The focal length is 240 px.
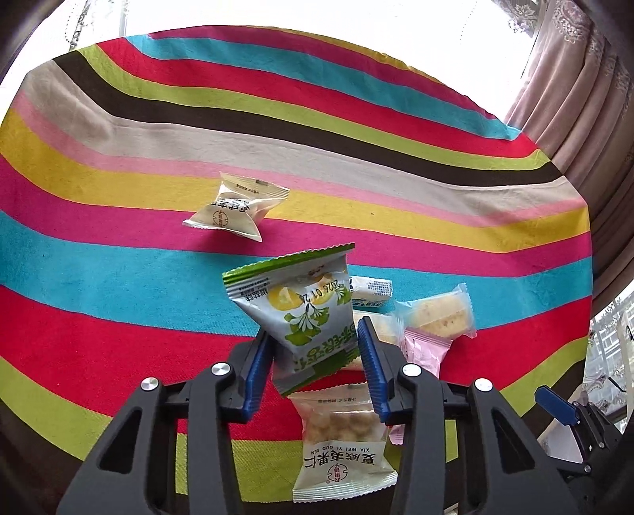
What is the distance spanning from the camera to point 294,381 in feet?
0.345

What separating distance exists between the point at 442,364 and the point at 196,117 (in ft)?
1.238

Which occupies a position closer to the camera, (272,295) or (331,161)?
(272,295)

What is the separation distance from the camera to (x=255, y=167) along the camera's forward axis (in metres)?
0.244

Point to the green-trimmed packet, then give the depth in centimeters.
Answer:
[305, 313], 9.6 centimeters

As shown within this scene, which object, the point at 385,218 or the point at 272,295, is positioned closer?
the point at 272,295

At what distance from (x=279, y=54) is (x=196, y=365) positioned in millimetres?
447

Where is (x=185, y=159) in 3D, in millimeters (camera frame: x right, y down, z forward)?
(-143, -111, 217)

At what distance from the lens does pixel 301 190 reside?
24.4 cm

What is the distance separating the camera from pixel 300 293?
3.90 inches

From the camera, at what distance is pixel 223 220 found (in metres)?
0.166

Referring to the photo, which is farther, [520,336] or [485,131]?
[485,131]

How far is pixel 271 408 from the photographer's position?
0.410ft

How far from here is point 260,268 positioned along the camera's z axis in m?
0.092

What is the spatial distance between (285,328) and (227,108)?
306 millimetres

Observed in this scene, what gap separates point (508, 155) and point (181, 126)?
590 mm

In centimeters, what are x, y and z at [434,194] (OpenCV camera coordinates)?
(17.0, -10.1, 31.8)

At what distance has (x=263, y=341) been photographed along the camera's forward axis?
9.6 centimetres
